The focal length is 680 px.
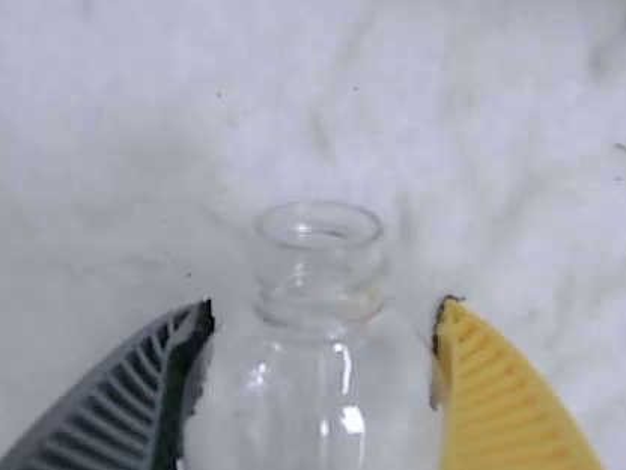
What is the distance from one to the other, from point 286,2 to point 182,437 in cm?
8.3

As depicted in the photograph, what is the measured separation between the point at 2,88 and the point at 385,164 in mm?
77

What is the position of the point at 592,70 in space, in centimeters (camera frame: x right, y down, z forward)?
(5.3, -3.2, 13.2)

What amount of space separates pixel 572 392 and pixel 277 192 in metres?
0.073

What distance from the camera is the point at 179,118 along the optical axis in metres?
0.132

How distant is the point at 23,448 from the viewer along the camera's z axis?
0.104 m

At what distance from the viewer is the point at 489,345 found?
0.442 ft

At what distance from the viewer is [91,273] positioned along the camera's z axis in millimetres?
137

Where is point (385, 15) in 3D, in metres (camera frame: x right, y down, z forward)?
(0.014, -0.042, 0.130)

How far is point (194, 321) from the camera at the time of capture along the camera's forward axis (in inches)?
5.52

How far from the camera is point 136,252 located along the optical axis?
0.448 feet

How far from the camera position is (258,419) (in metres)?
0.135

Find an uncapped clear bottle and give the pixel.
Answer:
(318,443)

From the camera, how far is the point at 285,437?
134 millimetres

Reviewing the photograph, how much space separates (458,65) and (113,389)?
8.8cm

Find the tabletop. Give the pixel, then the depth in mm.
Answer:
(33, 35), 129 mm
